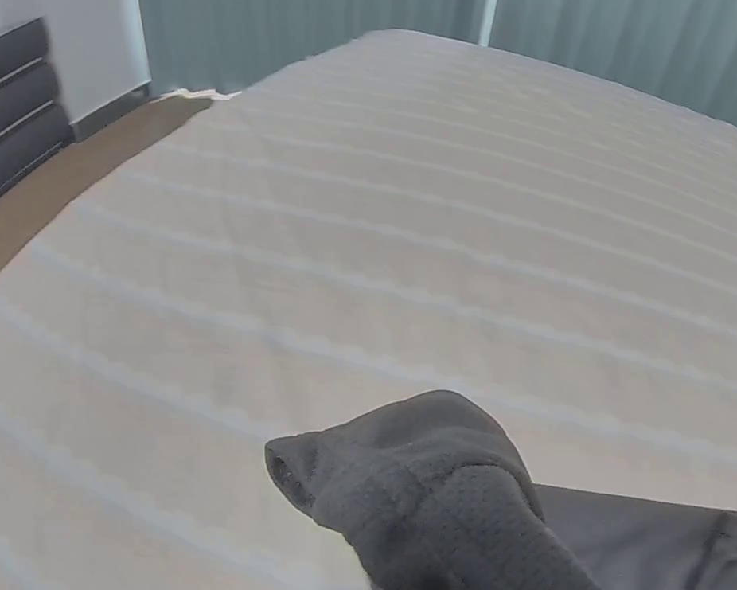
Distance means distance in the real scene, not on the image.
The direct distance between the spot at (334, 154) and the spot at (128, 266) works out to 28 cm.
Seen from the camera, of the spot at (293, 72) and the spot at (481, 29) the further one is the spot at (481, 29).
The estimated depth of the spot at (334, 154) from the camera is 54 cm.
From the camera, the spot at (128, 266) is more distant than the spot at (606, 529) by 21 cm.
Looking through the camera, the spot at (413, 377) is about 30 cm away.
